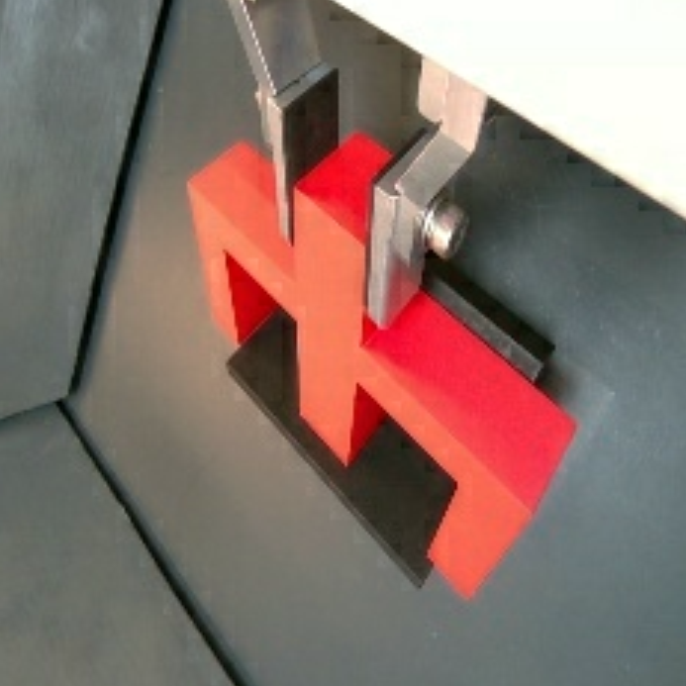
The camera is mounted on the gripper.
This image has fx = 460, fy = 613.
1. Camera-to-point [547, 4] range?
6.3 centimeters
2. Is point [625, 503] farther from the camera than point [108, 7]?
No
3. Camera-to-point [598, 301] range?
18.6 centimeters
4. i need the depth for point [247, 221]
18.0 centimeters
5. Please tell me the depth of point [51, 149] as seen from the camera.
28.8 centimeters
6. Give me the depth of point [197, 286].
28.7 centimeters
